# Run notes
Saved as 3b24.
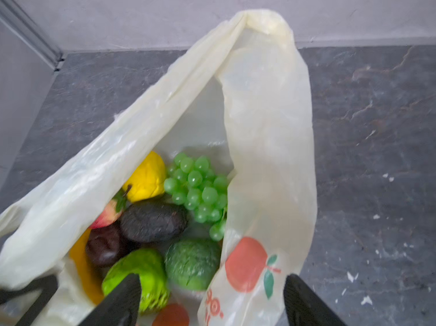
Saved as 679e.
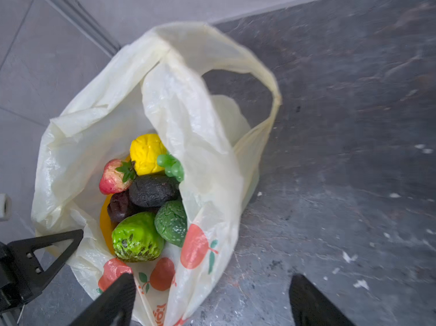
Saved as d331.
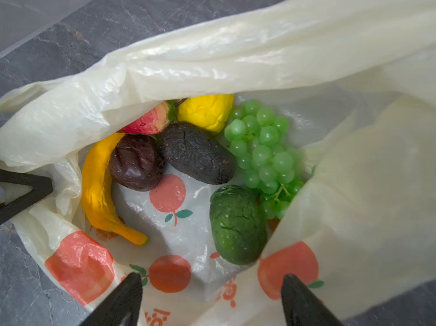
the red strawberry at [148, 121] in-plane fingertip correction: 6 centimetres to the left, 4 centimetres up
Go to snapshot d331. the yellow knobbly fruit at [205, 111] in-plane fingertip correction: 1 centimetre to the left, 5 centimetres up
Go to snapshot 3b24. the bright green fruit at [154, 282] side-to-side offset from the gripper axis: 6 centimetres to the left
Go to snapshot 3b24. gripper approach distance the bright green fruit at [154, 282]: 7 centimetres
